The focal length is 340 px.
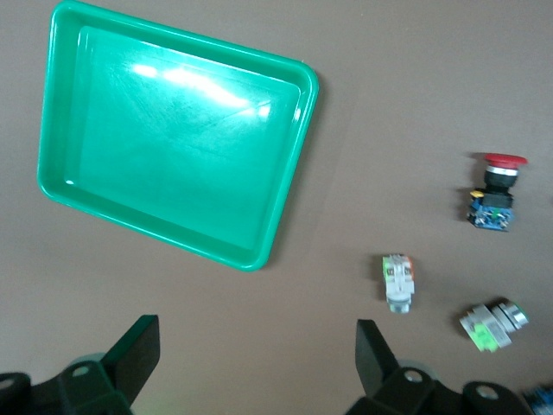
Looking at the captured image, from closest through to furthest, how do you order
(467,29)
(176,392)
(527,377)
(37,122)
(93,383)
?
(93,383) < (467,29) < (527,377) < (37,122) < (176,392)

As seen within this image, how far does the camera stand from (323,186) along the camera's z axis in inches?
15.83

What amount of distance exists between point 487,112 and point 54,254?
0.604 m

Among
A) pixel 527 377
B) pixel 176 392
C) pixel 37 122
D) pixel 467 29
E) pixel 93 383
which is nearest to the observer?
pixel 93 383

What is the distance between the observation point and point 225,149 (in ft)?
1.359

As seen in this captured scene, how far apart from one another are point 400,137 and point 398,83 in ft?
0.188

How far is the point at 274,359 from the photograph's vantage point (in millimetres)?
467

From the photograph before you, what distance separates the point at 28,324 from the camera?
54.2cm

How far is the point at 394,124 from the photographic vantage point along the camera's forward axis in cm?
37.2

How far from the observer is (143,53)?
0.409 meters

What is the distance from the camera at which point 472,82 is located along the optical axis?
0.348 meters

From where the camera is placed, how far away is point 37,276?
1.697 feet

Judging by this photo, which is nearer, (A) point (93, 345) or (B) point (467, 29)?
(B) point (467, 29)

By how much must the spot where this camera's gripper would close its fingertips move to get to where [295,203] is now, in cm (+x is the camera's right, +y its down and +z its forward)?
(3.0, -7.2, 24.9)

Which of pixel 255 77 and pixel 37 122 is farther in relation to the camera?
pixel 37 122

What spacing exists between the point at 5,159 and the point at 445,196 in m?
0.598

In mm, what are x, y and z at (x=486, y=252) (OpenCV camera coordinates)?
(238, 48, 383)

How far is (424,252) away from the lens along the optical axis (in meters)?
0.397

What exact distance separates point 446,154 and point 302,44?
201 mm

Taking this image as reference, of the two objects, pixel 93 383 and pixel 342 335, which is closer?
pixel 93 383

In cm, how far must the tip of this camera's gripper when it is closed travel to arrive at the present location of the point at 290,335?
31.0

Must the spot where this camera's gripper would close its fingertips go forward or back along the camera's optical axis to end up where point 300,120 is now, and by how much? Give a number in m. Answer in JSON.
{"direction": "forward", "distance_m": 0.206}

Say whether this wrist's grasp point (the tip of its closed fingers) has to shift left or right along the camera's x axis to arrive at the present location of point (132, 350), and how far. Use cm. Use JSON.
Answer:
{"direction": "left", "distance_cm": 4.3}

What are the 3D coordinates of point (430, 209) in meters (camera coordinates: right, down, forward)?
(0.175, -0.002, 0.385)

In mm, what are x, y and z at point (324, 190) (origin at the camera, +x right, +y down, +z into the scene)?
(54, -25, 403)

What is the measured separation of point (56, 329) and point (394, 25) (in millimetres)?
642

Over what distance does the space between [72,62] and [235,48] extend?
0.226 metres
